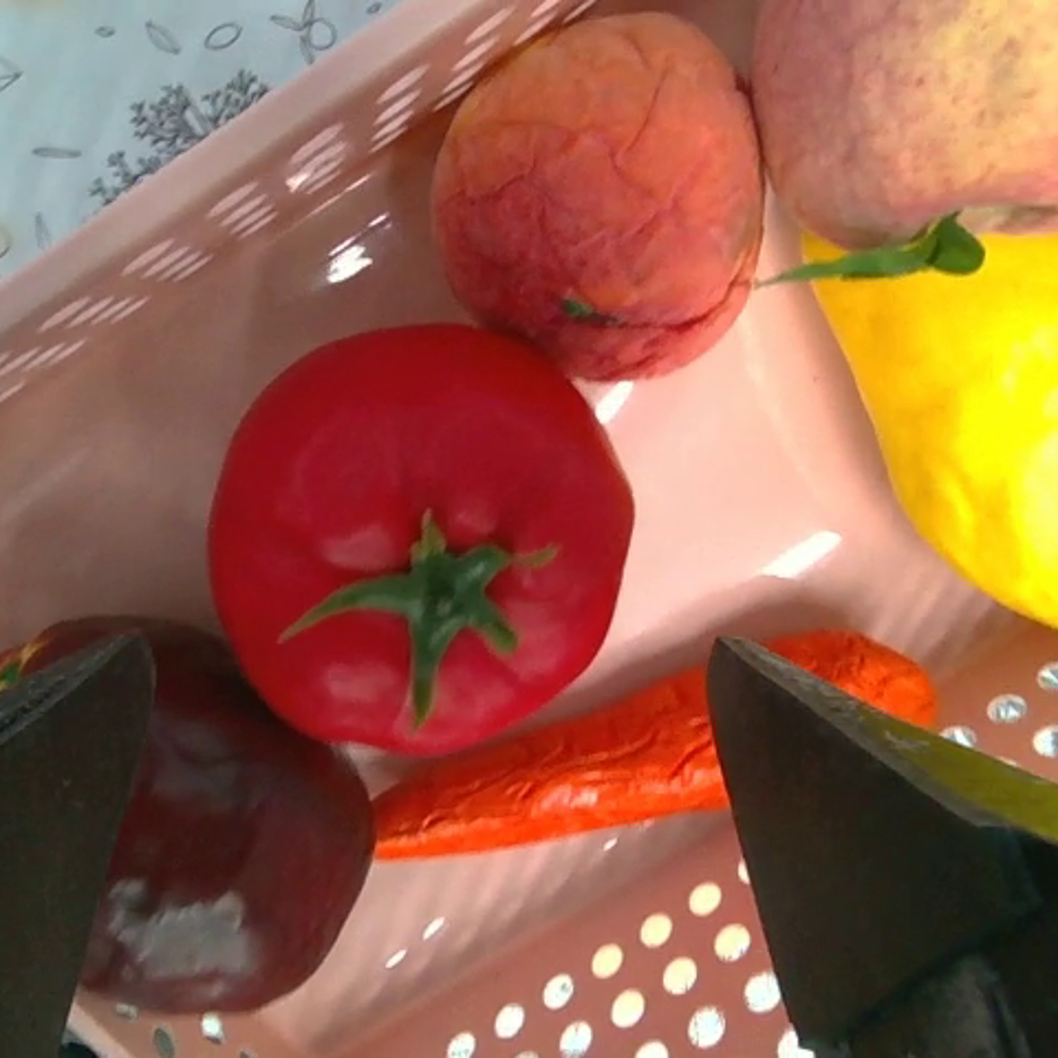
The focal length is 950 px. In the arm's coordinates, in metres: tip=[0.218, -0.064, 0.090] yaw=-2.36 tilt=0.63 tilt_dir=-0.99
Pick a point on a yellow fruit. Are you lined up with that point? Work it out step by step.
Yellow fruit: pixel (1054, 419)
Where the gripper would land if it went straight down: (417, 637)
Offset right in the picture ≈ 0.126 m
Offset up in the picture ≈ 0.032 m
Picture right, in the arm's axes = (cos(yaw), sin(yaw)) = (cos(-2.36), sin(-2.36)) = (-0.710, -0.704)
Picture up, in the arm's axes = (-sin(yaw), cos(yaw)) = (0.704, -0.710)
Move = offset right × picture right + offset up × picture up = 0.126 × (-0.710, -0.704) + 0.032 × (0.704, -0.710) = (-0.067, -0.111) m
Target = tip + move = (0.218, -0.064) + (-0.067, -0.111) = (0.151, -0.175) m
Distance to move = √((-0.067)² + (-0.111)²) = 0.130 m
Lined up (within 0.02 m)? 0.130 ≥ 0.02, so no
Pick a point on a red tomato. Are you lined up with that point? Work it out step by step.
Red tomato: pixel (415, 530)
Where the gripper would land if it went straight down: (417, 637)
Offset right in the picture ≈ 0.000 m
Offset up in the picture ≈ 0.018 m
Picture right, in the arm's axes = (cos(yaw), sin(yaw)) = (cos(-2.36), sin(-2.36)) = (-0.710, -0.704)
Picture up, in the arm's axes = (-sin(yaw), cos(yaw)) = (0.704, -0.710)
Move = offset right × picture right + offset up × picture up = 0.000 × (-0.710, -0.704) + 0.018 × (0.704, -0.710) = (0.013, -0.013) m
Target = tip + move = (0.218, -0.064) + (0.013, -0.013) = (0.231, -0.077) m
Distance to move = √(0.013² + (-0.013)²) = 0.018 m
Lined up (within 0.02 m)? 0.018 < 0.02, so yes
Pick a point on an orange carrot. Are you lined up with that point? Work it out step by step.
Orange carrot: pixel (602, 763)
Where the gripper would land if it went straight down: (417, 637)
Offset right in the picture ≈ 0.049 m
Offset up in the picture ≈ -0.051 m
Picture right, in the arm's axes = (cos(yaw), sin(yaw)) = (cos(-2.36), sin(-2.36)) = (-0.710, -0.704)
Picture up, in the arm's axes = (-sin(yaw), cos(yaw)) = (0.704, -0.710)
Move = offset right × picture right + offset up × picture up = 0.049 × (-0.710, -0.704) + (-0.051) × (0.704, -0.710) = (-0.071, 0.002) m
Target = tip + move = (0.218, -0.064) + (-0.071, 0.002) = (0.147, -0.062) m
Distance to move = √((-0.071)² + 0.002²) = 0.071 m
Lined up (within 0.02 m)? 0.071 ≥ 0.02, so no
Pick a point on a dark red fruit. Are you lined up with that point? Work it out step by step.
Dark red fruit: pixel (228, 838)
Where the gripper would land if it went straight down: (417, 637)
Offset right in the picture ≈ -0.034 m
Offset up in the picture ≈ -0.040 m
Picture right, in the arm's axes = (cos(yaw), sin(yaw)) = (cos(-2.36), sin(-2.36)) = (-0.710, -0.704)
Picture up, in the arm's axes = (-sin(yaw), cos(yaw)) = (0.704, -0.710)
Move = offset right × picture right + offset up × picture up = -0.034 × (-0.710, -0.704) + (-0.040) × (0.704, -0.710) = (-0.004, 0.052) m
Target = tip + move = (0.218, -0.064) + (-0.004, 0.052) = (0.214, -0.012) m
Distance to move = √((-0.004)² + 0.052²) = 0.052 m
Lined up (within 0.02 m)? 0.052 ≥ 0.02, so no
